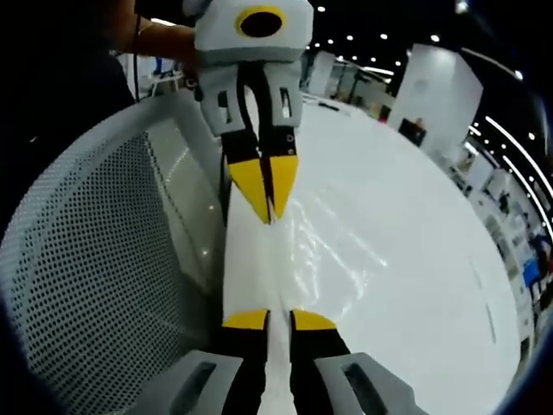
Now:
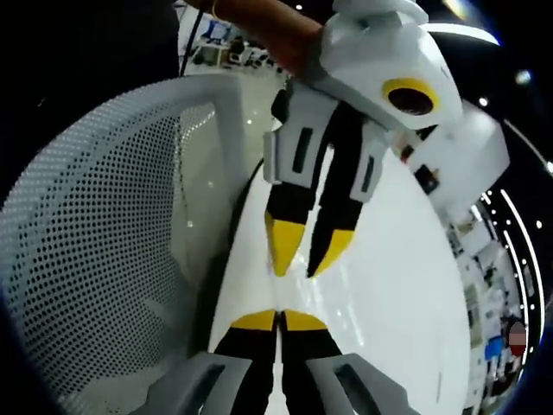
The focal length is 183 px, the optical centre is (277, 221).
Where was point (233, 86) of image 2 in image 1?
[184, 100]
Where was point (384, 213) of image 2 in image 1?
[374, 169]
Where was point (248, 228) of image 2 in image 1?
[237, 213]
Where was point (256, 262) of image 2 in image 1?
[254, 241]
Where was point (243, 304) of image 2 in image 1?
[251, 284]
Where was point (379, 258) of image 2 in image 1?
[383, 209]
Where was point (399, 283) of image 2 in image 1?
[412, 228]
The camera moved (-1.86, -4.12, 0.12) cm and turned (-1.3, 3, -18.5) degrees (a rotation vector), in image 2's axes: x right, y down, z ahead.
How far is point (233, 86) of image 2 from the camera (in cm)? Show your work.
In image 1: (184, 100)
Lens distortion: too large to triangulate
Estimated depth: about 18.6 cm
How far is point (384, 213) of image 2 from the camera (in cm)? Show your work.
In image 1: (374, 169)
Lens distortion: too large to triangulate
Estimated depth: about 45.1 cm
